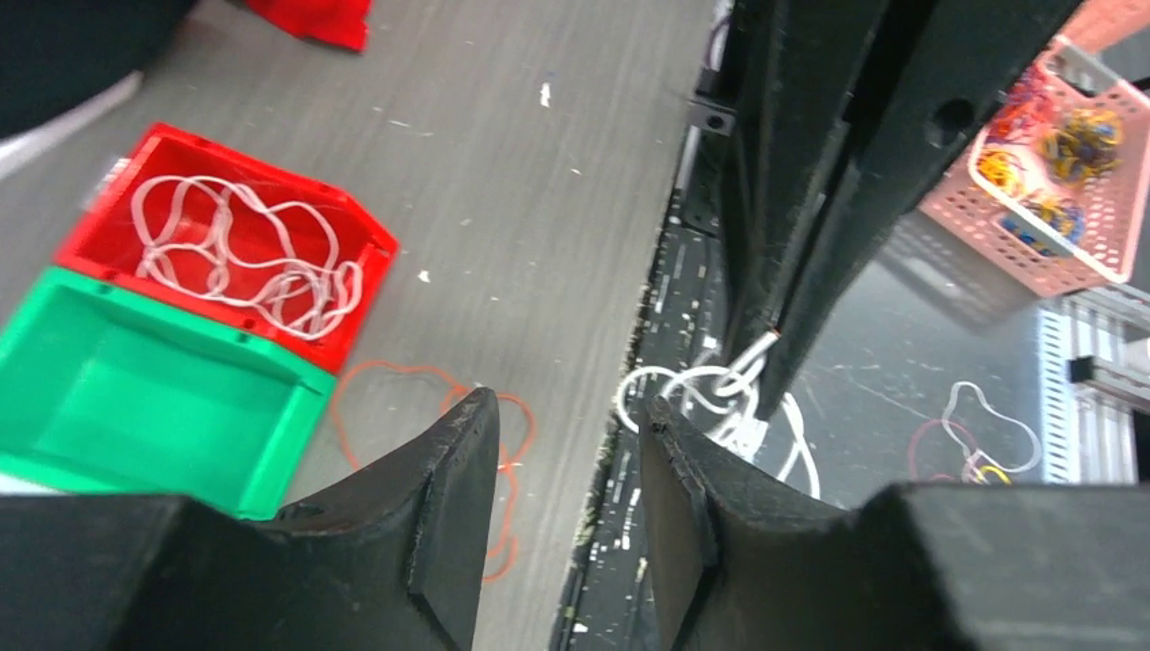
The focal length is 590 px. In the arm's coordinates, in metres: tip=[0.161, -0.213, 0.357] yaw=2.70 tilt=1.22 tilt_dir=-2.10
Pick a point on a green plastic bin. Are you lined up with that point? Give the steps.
Green plastic bin: at (162, 403)
Where the gripper would land if lowered vertically: (471, 492)
Gap right in the picture ≈ -0.229 m
Gap up in the picture ≈ 0.058 m
Picture right, in the arm's axes = (cos(yaw), sin(yaw)) = (cos(2.70), sin(2.70)) = (-0.904, 0.427)
Picture up, in the arm's axes = (-sin(yaw), cos(yaw)) = (-0.427, -0.904)
Move = gap right * picture right + gap up * picture up = -0.229 * (-0.904, 0.427) + 0.058 * (-0.427, -0.904) = (0.182, -0.150) m
Goal = tip + move = (0.161, -0.213) + (0.182, -0.150) = (0.343, -0.363) m
Length of the move = sqrt(0.182^2 + (-0.150)^2) = 0.236 m
Lined up (within 0.02 m)? 0.236 >= 0.02, so no
